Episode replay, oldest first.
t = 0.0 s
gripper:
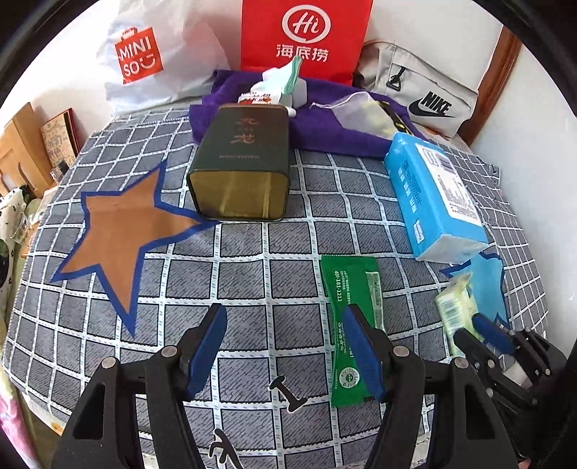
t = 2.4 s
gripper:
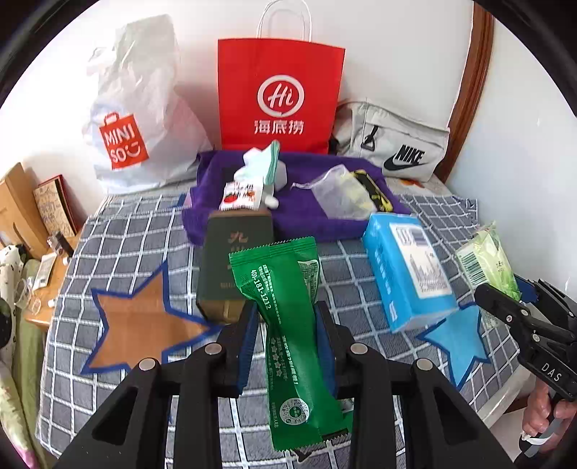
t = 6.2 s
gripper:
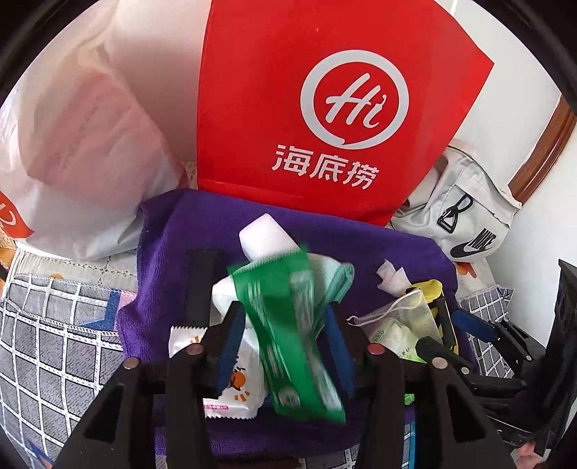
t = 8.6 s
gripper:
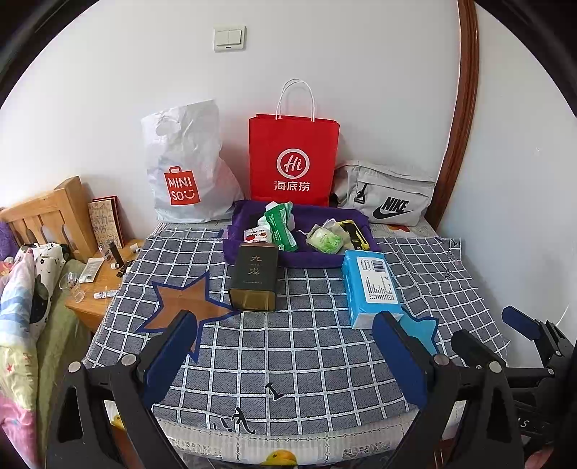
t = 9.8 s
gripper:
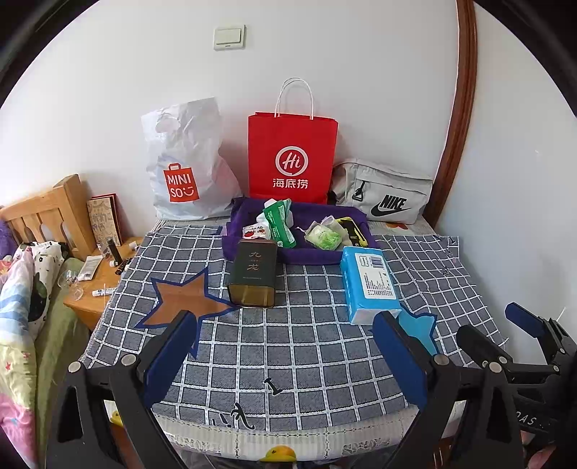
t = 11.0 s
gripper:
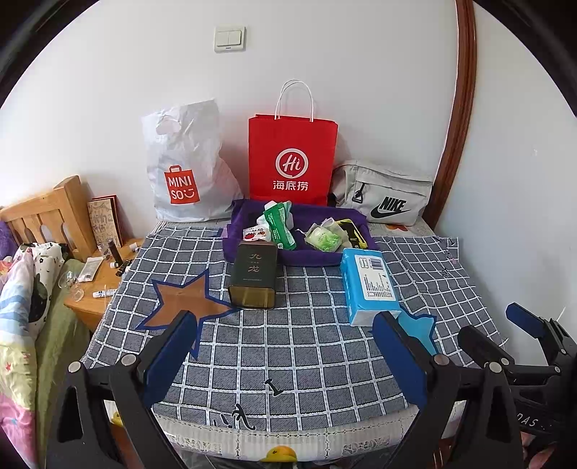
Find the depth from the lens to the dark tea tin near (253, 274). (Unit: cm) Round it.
38 centimetres

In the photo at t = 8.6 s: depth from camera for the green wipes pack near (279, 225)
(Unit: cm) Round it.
51 centimetres

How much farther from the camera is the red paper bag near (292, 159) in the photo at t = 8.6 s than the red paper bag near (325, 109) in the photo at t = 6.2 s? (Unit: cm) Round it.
40 centimetres

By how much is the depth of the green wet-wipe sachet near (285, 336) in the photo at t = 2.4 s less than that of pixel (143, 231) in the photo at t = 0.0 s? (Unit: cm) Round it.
7 centimetres

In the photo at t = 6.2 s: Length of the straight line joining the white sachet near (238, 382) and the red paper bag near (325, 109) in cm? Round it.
19 centimetres

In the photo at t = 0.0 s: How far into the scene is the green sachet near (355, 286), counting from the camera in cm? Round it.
18 centimetres

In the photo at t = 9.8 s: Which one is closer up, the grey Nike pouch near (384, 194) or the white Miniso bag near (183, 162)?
The white Miniso bag

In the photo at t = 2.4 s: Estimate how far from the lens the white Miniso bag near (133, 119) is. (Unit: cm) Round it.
23 centimetres

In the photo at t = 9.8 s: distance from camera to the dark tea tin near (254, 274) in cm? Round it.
37 centimetres

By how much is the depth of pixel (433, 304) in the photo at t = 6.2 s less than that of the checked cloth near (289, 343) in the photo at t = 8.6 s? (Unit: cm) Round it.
15 centimetres

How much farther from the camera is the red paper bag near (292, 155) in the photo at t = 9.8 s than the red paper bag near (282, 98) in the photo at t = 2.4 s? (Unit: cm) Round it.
20 centimetres

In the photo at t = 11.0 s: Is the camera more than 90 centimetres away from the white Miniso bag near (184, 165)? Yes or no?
No

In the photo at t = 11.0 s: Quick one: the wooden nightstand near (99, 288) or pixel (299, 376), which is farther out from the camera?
The wooden nightstand near (99, 288)

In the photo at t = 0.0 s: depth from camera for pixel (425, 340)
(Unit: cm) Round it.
16 centimetres

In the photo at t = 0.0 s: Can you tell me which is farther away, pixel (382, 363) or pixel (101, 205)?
Pixel (101, 205)

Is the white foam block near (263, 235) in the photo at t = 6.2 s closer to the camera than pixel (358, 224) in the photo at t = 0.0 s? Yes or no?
Yes

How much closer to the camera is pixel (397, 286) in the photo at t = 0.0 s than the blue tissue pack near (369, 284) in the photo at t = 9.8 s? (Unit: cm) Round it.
19 centimetres

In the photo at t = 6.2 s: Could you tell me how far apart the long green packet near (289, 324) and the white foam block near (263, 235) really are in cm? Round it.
7 centimetres

